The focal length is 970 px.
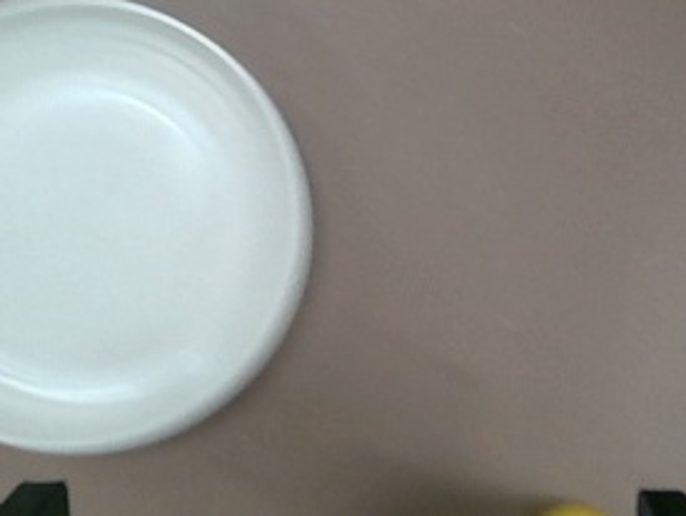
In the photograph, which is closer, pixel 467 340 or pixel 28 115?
pixel 28 115

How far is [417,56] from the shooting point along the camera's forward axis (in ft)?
1.484

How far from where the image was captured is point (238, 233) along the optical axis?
1.473 ft

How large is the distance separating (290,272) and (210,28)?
0.119 m

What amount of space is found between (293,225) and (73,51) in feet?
0.406

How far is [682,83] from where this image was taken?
0.462 m

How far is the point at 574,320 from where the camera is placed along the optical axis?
474 mm

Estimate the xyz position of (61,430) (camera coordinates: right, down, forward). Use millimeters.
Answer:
(-123, 74, 446)

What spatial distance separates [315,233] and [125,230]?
0.283ft

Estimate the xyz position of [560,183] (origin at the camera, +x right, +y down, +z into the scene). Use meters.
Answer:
(0.106, -0.037, 0.465)

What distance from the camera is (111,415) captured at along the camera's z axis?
17.69 inches

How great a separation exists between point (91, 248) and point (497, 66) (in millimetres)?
207

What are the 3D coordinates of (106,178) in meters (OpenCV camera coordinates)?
(-0.106, -0.037, 0.445)

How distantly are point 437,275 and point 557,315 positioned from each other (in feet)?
0.207

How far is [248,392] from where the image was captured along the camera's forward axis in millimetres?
469

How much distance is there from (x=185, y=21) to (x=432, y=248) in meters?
0.157

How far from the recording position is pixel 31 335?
1.483ft

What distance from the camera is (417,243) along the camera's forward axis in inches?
18.28

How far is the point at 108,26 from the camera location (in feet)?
1.390
